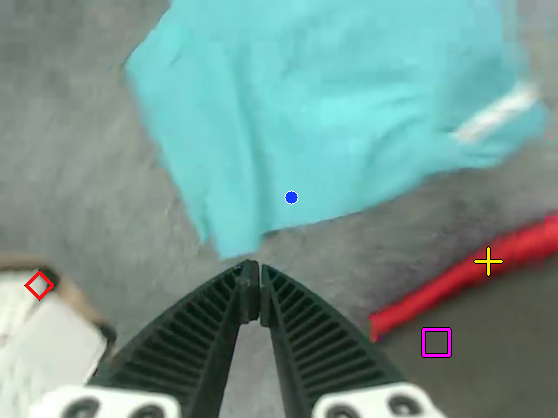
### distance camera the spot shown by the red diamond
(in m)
0.234

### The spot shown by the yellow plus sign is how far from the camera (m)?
0.257

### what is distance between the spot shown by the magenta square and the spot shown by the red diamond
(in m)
0.232

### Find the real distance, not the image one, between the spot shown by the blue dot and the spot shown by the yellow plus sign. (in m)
0.136

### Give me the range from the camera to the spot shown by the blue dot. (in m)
0.239

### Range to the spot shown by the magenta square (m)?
0.220

